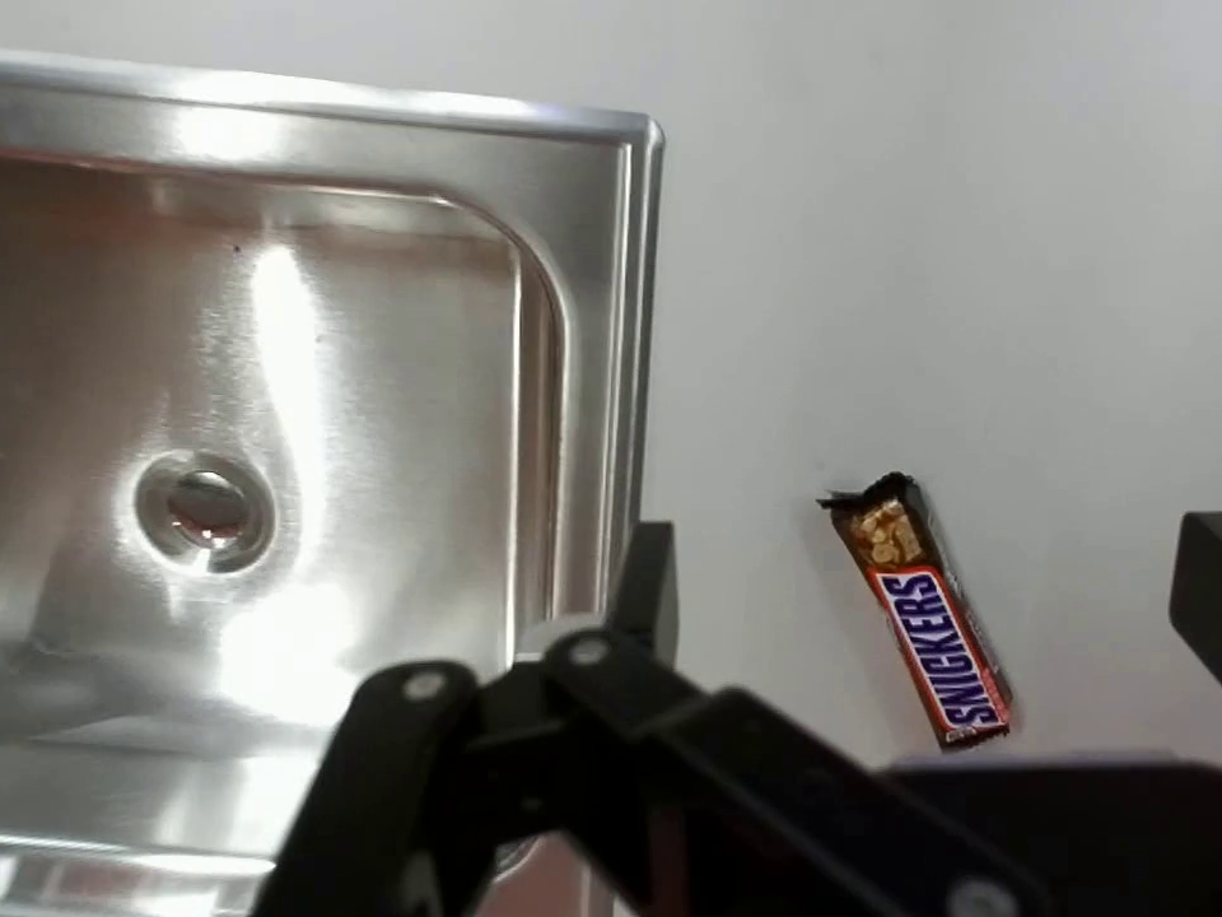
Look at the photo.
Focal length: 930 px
### At what distance from the camera does the packet at (927,611) appear in cm? Number only.
34.7

### Estimate how far from the lens the sink at (597,383) is. Use cm. Number only.
34.4

### Width of the packet at (927,611) please. Use cm. Number only.
3.0

